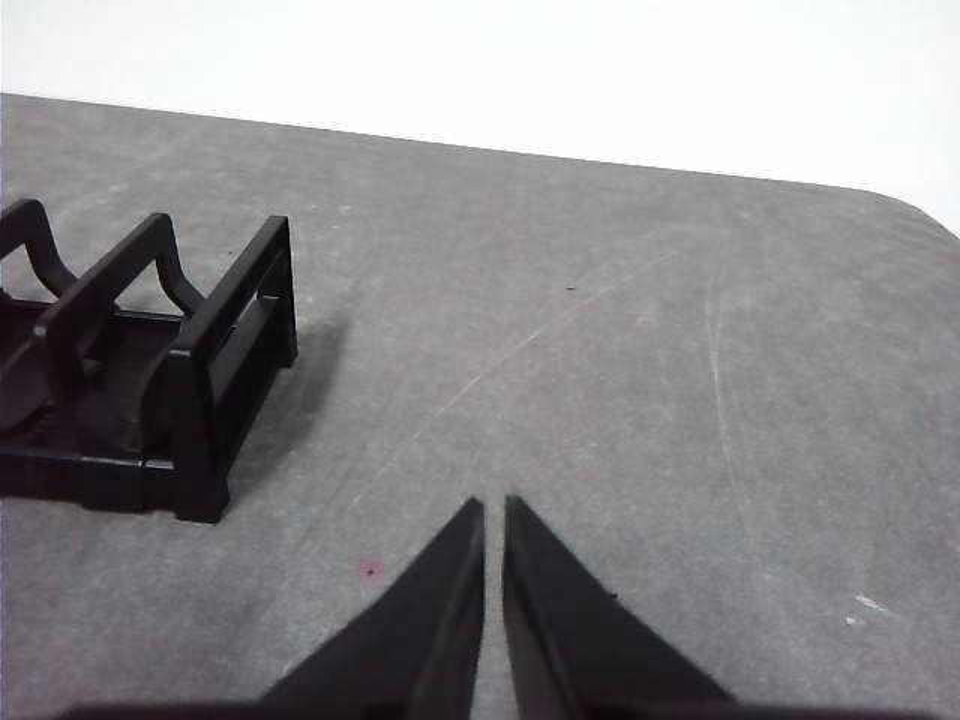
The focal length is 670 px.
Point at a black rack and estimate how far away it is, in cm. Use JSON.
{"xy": [81, 413], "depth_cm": 24.2}
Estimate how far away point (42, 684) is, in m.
0.202
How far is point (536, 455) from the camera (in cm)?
31.4
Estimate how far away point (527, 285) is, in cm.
45.3
